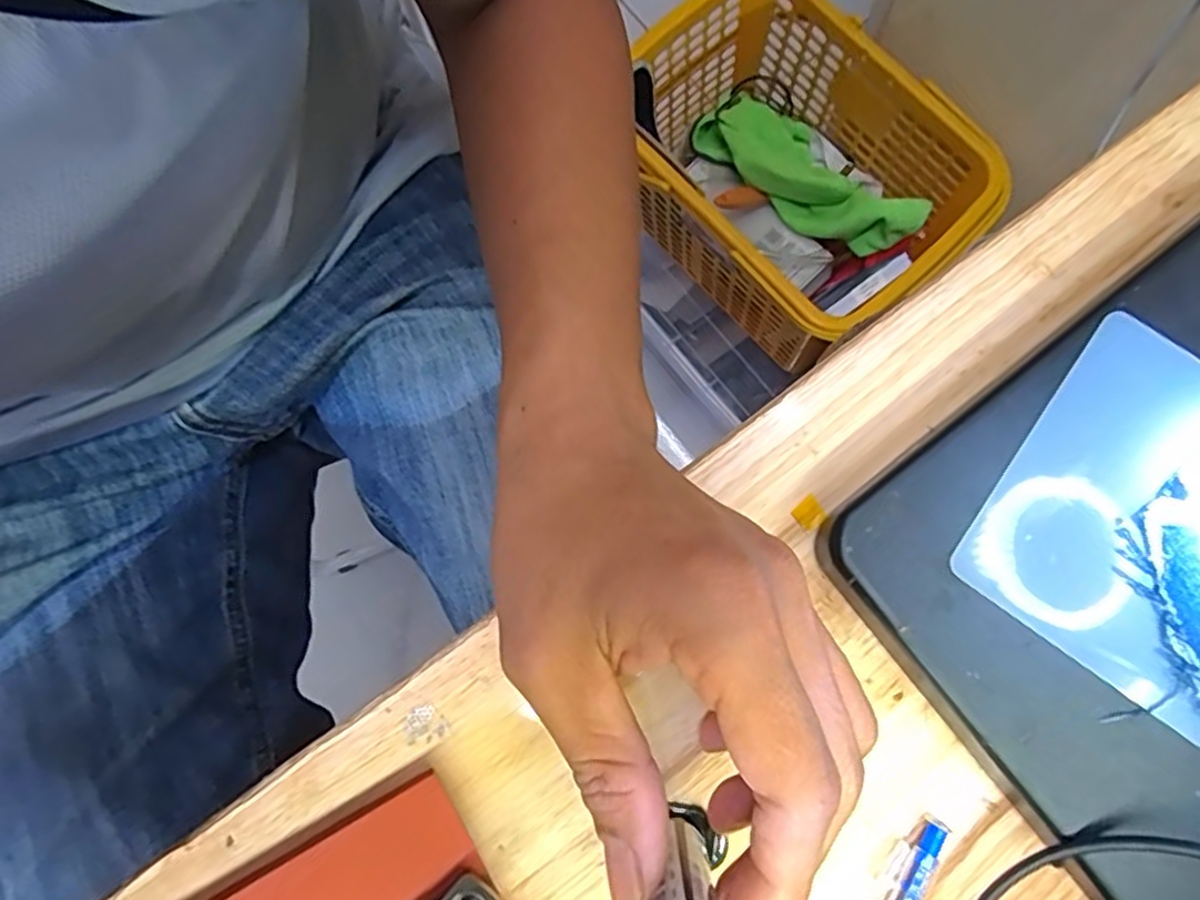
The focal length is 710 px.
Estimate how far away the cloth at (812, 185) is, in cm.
77.7
